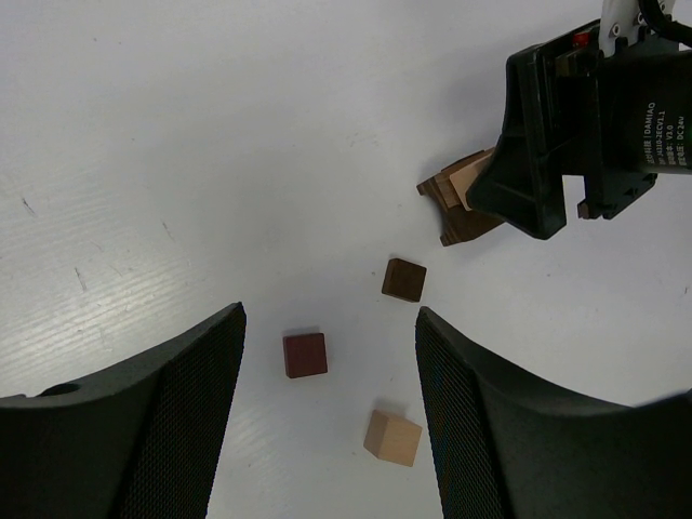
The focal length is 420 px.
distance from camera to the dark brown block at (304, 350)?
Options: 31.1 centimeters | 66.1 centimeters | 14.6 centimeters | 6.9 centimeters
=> 31.1 centimeters
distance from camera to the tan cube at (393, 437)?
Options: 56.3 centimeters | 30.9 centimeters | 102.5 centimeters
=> 30.9 centimeters
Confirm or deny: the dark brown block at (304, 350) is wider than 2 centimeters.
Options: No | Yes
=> Yes
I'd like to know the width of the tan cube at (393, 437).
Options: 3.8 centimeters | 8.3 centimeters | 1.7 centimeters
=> 3.8 centimeters
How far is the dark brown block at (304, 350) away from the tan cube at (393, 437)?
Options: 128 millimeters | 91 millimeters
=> 91 millimeters
